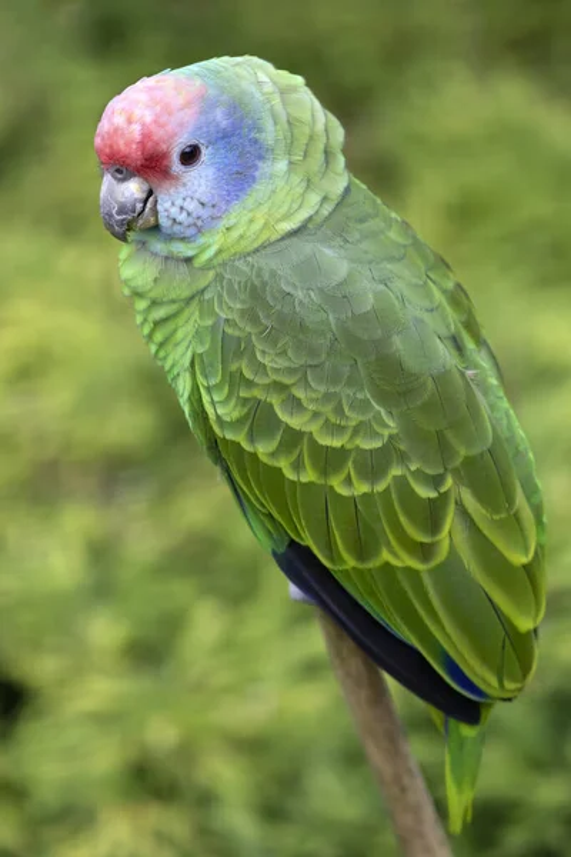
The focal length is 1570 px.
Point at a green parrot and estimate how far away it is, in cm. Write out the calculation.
Pixel: (330, 383)
Endpoints: (164, 74), (467, 817)
Size in the image = √((467 − 164)² + (817 − 74)²) = 802 px
Real size ≈ 32.0 cm
Depth = focal length × real size / size in the image = 1570 × 32.0 / 802 = 62.6 cm
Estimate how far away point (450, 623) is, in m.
0.628
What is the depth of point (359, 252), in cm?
62.9
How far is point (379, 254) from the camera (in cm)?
63.2
